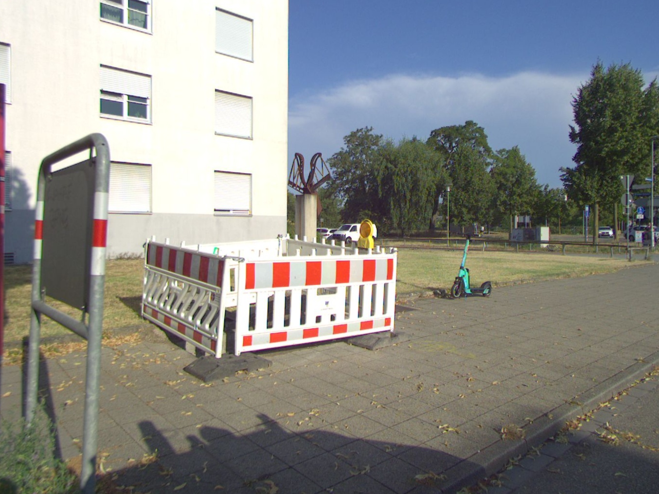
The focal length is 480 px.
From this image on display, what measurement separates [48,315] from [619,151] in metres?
33.5

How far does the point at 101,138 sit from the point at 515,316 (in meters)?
12.1

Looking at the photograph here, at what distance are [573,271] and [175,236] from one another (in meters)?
12.1

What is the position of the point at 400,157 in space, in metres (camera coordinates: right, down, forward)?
(7.32, -8.92, 50.15)

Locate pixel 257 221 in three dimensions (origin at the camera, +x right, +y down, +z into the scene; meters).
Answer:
(-2.66, -0.89, 17.57)

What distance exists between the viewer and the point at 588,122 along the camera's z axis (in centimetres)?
3340

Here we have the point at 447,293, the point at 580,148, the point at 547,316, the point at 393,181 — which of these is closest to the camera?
the point at 547,316

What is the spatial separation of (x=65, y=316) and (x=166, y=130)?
10.1 m

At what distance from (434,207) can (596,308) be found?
2114 inches

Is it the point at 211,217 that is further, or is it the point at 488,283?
the point at 211,217

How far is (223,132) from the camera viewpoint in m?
16.6

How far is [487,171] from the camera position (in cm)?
5124

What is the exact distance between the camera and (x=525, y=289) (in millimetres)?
10721

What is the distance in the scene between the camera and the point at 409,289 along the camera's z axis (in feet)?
31.9

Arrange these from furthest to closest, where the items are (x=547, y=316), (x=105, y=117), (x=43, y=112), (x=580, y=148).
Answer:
(x=580, y=148)
(x=105, y=117)
(x=43, y=112)
(x=547, y=316)

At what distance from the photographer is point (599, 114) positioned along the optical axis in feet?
105

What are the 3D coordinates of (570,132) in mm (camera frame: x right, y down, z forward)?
(16550, -7562, 33503)

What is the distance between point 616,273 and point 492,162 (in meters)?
50.4

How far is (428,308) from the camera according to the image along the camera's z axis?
27.0ft

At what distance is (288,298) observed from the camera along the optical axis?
21.4ft

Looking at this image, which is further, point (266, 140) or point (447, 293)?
point (266, 140)

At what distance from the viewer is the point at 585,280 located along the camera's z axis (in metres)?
12.8

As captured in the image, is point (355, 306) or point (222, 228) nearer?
point (355, 306)
